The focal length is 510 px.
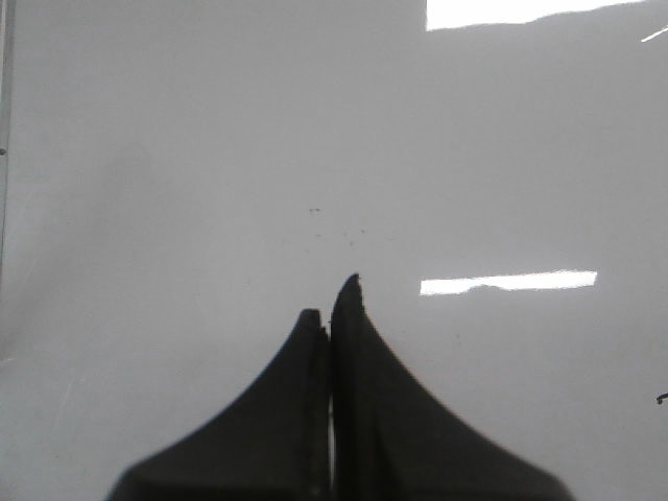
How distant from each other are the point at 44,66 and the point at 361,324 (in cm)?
49.2

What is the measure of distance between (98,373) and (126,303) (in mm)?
61

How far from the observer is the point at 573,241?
1.367 ft

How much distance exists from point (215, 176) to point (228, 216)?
3.7 cm

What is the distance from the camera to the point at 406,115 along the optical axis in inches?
17.45

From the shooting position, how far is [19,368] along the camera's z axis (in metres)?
0.432

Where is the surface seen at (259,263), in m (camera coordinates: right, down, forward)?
(-0.064, 0.031, 0.435)

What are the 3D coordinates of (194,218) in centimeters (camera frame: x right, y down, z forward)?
(-12.2, -0.8, 44.5)

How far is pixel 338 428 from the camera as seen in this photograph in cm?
9.3

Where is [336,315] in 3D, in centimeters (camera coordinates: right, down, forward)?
(0.0, 2.1, 11.9)

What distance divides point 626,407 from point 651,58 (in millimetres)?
285

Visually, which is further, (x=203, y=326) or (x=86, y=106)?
(x=86, y=106)

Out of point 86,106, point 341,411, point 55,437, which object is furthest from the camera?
point 86,106

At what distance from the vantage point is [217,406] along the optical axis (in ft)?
1.377

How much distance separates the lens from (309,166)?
17.46 inches

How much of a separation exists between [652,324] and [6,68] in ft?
1.967

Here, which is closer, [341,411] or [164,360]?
[341,411]

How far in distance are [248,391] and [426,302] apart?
0.348 metres

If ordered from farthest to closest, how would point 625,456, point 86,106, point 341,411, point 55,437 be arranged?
point 86,106 > point 55,437 > point 625,456 > point 341,411

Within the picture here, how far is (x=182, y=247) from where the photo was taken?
44.2cm

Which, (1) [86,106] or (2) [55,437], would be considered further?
(1) [86,106]

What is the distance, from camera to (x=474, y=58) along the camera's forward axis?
44.6 centimetres

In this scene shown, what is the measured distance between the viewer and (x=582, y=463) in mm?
389
